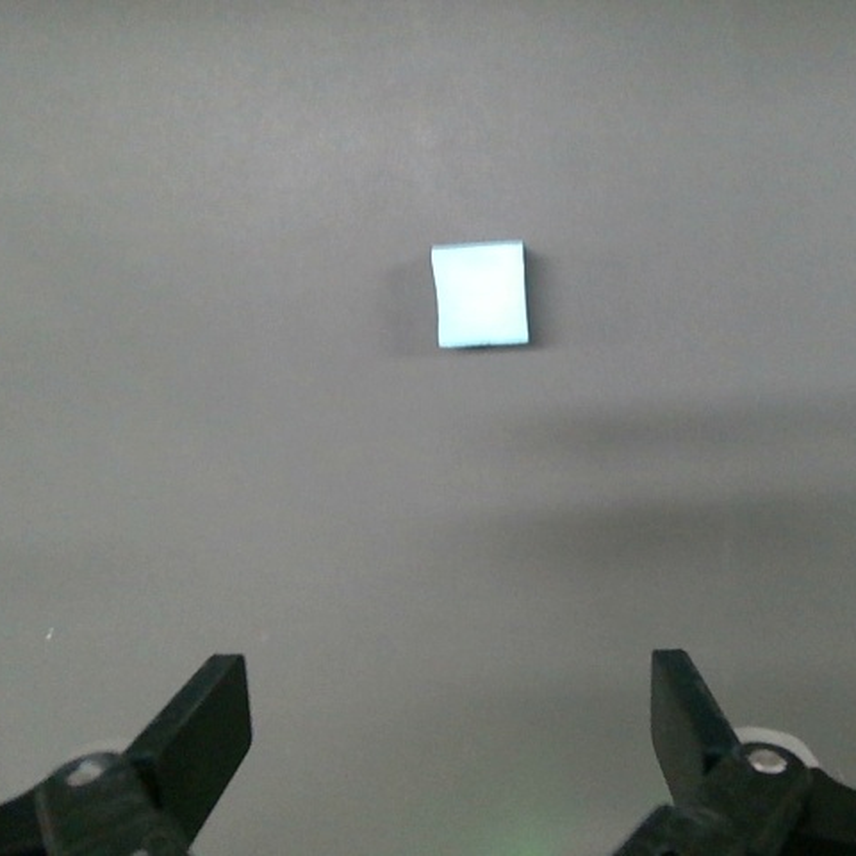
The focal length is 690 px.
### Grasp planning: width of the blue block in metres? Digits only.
0.058

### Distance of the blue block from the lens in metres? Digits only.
0.444

